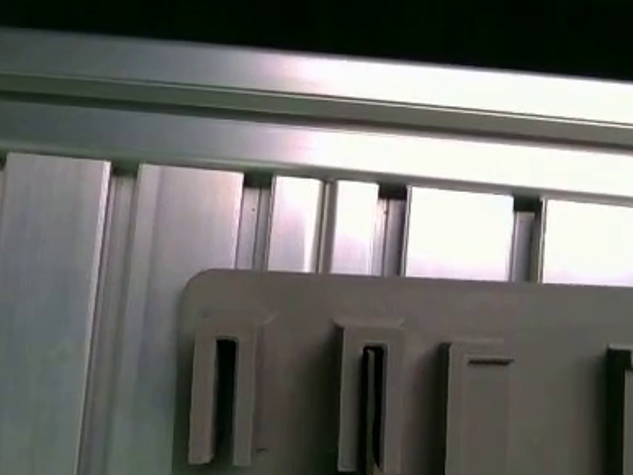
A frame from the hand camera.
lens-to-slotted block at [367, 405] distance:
15.0cm
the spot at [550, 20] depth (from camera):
102.9cm
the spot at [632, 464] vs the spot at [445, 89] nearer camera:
the spot at [632, 464]
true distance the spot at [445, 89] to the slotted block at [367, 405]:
9.7cm
